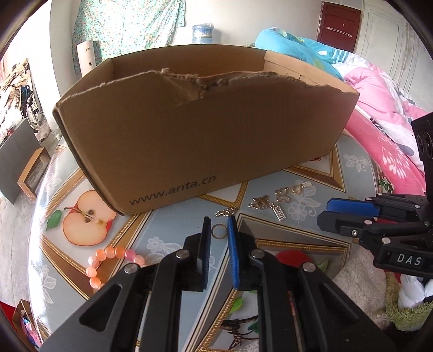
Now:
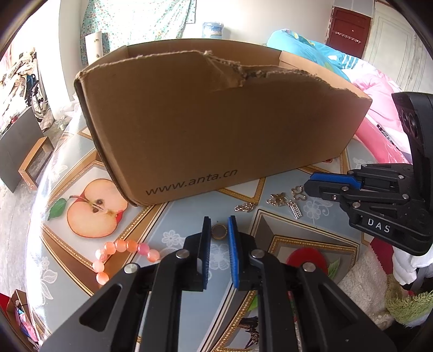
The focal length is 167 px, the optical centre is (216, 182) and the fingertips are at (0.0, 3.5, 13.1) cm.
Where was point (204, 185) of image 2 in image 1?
[185, 192]
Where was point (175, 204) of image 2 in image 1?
[159, 211]
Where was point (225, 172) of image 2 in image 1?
[203, 179]
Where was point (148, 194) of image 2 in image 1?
[132, 204]
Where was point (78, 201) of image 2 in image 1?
[72, 212]
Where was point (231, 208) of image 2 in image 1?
[212, 213]
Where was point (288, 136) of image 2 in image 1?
[266, 139]
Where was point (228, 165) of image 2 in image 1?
[206, 173]
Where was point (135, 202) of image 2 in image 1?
[121, 211]
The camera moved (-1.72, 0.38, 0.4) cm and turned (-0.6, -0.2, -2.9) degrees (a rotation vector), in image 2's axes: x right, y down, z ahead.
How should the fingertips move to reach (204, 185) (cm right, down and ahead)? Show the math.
Same point in image 1: (185, 192)
Lens distortion: small
Without the rotation = (185, 192) rotated by (0.6, 0.2, 2.9) degrees = (185, 189)
Shift in x = 185 − 204 = -19 px
Pixels from centre = 185 − 216 = -31 px
Depth = (focal length × move right − pixels from centre × move ahead) / shift = (167 × (-1.72) − (-31) × 0.4) / (-19) = (-287.24 − (-12.4)) / (-19) = -274.84 / (-19) = 14.5 cm
Right of the camera = (x − centre x) × depth / focal length = (204 − 216) × 14.5 / 167 = -1.0 cm
Down from the camera = (y − centre y) × depth / focal length = (185 − 182) × 14.5 / 167 = 0.3 cm
From the fingertips = (right, down, depth) − fingertips = (-1.0, 0.3, 14.5) − (0.0, 3.5, 13.1) = (-1.0, -3.2, 1.4) cm
Between the fingers? no
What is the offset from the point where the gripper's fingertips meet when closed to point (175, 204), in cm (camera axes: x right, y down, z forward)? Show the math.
Same point in image 1: (159, 211)
Lens distortion: too large to triangulate
Estimated depth ≈ 13.9 cm
Right of the camera = (x − centre x) × depth / focal length = (175 − 216) × 13.9 / 167 = -3.4 cm
Down from the camera = (y − centre y) × depth / focal length = (204 − 182) × 13.9 / 167 = 1.8 cm
From the fingertips = (right, down, depth) − fingertips = (-3.4, 1.8, 13.9) − (0.0, 3.5, 13.1) = (-3.4, -1.7, 0.8) cm
Between the fingers? maybe
